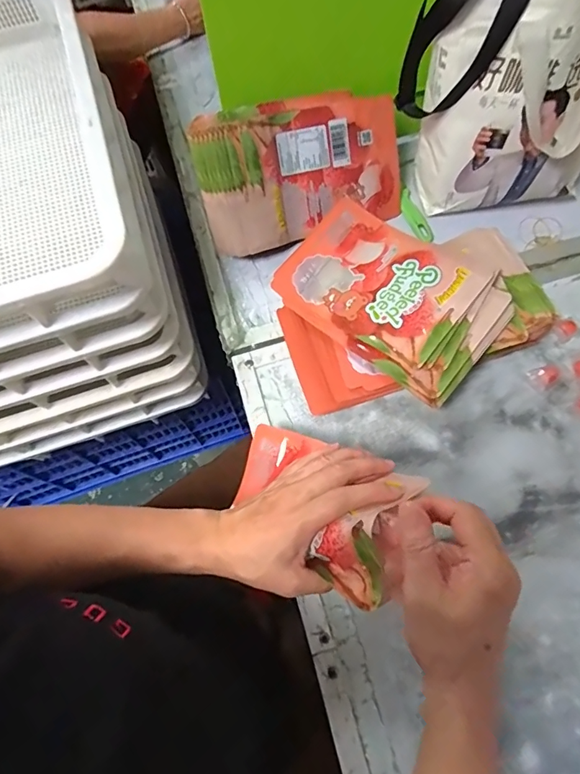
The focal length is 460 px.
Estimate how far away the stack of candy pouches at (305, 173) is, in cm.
62.4
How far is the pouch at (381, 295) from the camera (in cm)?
57.3
